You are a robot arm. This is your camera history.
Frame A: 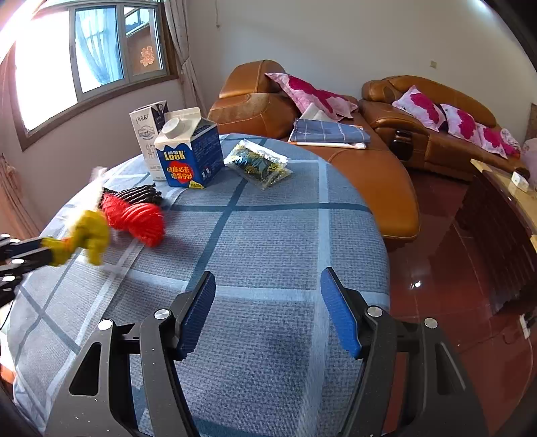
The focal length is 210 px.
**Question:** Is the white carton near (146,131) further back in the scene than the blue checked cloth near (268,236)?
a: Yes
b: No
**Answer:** a

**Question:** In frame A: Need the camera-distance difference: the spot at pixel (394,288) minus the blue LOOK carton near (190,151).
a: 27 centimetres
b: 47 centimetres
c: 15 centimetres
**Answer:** b

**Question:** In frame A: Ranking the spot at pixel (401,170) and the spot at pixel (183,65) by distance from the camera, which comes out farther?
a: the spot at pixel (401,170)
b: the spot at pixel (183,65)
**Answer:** b

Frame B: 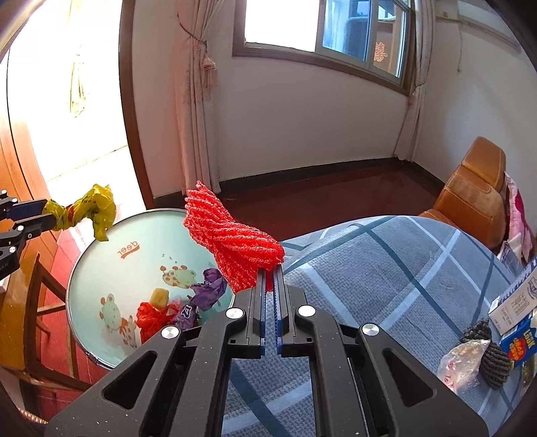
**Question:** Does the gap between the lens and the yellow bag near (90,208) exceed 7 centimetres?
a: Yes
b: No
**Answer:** a

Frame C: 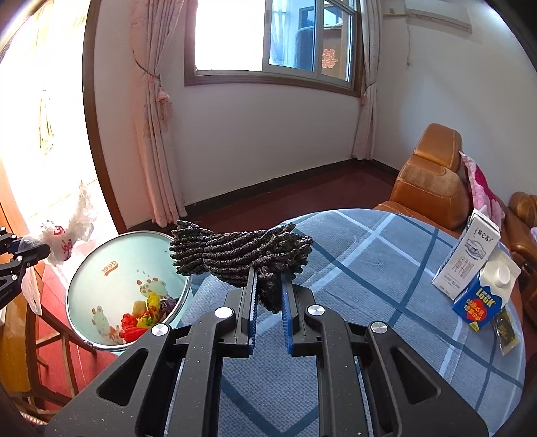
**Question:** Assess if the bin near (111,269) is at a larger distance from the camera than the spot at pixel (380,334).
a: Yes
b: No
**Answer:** a

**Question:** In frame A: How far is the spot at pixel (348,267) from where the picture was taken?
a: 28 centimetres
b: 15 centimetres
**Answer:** b

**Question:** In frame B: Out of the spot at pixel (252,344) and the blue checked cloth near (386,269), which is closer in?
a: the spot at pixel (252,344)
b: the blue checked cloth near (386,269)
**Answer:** a

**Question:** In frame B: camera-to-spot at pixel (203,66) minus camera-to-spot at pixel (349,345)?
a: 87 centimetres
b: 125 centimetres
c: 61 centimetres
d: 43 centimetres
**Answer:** c

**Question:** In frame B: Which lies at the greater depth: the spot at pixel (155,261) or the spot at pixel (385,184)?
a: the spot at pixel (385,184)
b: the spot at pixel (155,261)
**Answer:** a

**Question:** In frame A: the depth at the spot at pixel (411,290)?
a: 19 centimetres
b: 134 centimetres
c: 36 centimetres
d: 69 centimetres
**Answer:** d

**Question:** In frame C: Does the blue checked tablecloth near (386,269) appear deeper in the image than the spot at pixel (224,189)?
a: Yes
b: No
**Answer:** b

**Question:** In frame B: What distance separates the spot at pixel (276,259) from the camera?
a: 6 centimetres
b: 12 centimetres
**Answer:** b

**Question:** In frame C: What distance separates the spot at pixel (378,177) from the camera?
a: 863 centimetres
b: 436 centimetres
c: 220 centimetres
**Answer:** c

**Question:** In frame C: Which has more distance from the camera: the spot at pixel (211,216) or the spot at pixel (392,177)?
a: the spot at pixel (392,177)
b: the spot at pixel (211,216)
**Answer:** a

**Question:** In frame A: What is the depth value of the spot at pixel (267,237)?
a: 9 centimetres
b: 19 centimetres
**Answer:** b

